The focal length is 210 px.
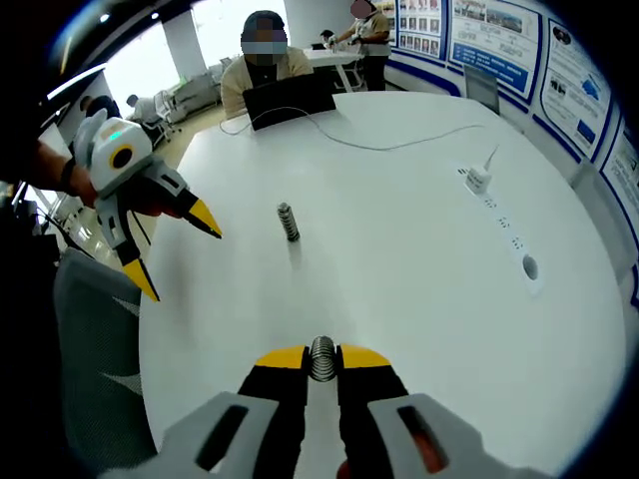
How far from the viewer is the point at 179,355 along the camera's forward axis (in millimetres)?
187

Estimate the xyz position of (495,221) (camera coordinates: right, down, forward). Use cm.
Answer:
(27.3, -4.1, 25.0)

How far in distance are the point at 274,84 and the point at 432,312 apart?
518 mm

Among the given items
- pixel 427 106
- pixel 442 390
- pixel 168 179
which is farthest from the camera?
pixel 427 106

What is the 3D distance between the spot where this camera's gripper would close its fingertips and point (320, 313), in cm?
8.5

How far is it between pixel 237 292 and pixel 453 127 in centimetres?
60.8

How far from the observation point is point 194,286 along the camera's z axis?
23.6 cm

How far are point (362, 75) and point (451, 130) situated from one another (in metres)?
2.050

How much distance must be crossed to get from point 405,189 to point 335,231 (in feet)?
0.433

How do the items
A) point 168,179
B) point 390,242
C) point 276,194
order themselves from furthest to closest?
point 276,194, point 390,242, point 168,179

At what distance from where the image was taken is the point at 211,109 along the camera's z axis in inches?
117.27

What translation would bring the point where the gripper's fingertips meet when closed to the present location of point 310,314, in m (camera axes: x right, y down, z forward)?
(-0.018, 0.009, 0.085)

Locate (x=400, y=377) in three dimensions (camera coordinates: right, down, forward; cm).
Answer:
(7.5, 12.7, 16.6)

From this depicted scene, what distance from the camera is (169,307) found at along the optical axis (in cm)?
22.1

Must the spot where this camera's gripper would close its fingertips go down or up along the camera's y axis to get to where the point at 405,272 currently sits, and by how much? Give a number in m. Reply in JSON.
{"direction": "up", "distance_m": 0.032}

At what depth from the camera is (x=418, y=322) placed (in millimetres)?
193

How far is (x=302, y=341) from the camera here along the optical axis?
0.195 m

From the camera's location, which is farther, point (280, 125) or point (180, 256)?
point (280, 125)

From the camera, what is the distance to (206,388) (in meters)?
0.167

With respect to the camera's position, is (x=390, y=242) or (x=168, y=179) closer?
(x=168, y=179)

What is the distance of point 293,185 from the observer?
317mm

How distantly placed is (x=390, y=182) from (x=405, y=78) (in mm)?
3228

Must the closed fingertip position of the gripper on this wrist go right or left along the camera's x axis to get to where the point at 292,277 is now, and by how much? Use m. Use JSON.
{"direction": "left", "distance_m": 0.040}

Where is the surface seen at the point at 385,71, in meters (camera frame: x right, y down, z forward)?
(1.034, -2.931, 2.467)

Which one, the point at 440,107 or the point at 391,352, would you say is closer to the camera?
the point at 391,352

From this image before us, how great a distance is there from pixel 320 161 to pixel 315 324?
0.269 meters

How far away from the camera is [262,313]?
0.701ft
